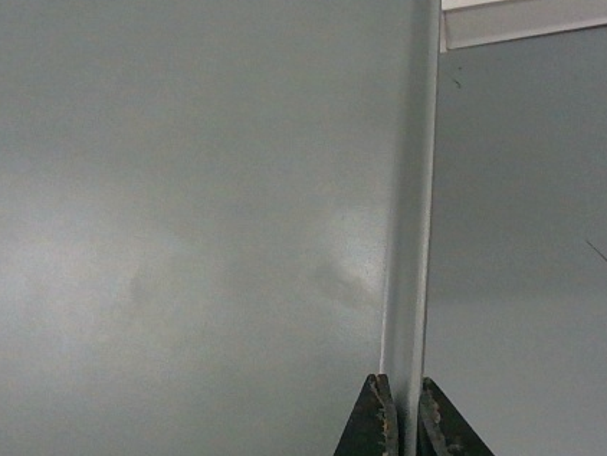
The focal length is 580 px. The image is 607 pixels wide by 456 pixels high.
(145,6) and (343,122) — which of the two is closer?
(343,122)

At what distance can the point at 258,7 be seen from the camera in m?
0.16

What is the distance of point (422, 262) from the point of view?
4.20 inches

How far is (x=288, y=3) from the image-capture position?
6.12 inches

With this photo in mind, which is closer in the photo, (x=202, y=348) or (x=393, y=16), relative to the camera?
(x=202, y=348)

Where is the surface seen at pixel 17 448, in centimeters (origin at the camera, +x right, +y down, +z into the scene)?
(-5.9, 4.6, 12.0)

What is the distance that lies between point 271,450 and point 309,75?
86 mm

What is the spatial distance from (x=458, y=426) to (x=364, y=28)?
0.10 meters

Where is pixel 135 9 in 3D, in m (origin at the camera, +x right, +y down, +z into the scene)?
(-0.048, -0.062, 0.173)

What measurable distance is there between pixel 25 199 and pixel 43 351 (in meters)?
0.04

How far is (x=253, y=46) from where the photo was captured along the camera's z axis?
0.15 meters

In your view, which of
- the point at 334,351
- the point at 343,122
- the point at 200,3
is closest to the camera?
the point at 334,351

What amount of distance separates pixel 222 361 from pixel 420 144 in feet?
0.20

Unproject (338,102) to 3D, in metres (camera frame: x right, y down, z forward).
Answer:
(0.008, -0.029, 0.134)

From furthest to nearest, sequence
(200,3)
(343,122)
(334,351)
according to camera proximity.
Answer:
1. (200,3)
2. (343,122)
3. (334,351)

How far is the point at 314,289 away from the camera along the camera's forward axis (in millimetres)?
115

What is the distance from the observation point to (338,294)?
0.11 m

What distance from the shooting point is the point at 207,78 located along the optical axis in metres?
0.15

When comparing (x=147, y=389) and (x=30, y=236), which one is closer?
(x=147, y=389)

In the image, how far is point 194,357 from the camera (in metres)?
0.12

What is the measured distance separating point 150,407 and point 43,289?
0.04m

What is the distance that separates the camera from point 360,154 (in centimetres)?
12.7
